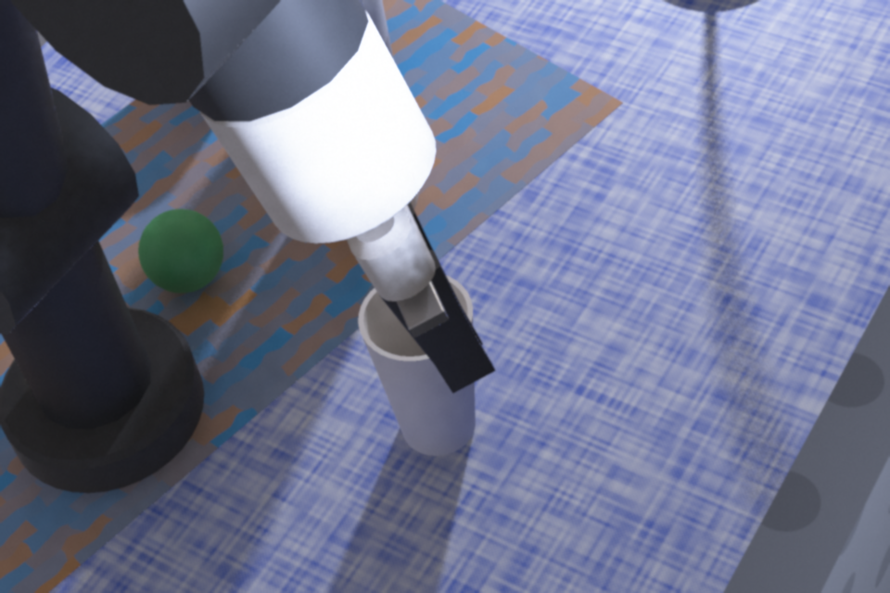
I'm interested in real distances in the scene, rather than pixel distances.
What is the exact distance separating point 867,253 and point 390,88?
0.543m

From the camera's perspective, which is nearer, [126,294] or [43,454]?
[43,454]

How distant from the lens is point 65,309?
90.9cm

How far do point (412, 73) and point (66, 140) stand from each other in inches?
15.75

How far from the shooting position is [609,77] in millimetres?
1184

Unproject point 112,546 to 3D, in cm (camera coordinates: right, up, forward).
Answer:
(-20.1, -15.1, 97.7)

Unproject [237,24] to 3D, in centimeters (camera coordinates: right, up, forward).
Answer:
(-6.7, 8.9, 52.5)

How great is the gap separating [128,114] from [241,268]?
191 mm

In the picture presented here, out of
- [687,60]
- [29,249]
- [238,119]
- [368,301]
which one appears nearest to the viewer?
[238,119]

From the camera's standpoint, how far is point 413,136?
2.012 ft

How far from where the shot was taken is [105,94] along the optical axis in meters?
1.237

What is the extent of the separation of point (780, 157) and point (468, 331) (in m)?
0.493

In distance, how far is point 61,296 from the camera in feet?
2.956

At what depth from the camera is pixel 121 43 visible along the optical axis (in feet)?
1.765

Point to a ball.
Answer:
[181, 250]

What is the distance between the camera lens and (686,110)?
1153 mm

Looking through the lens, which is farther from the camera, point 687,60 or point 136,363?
point 687,60

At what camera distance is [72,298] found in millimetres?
909
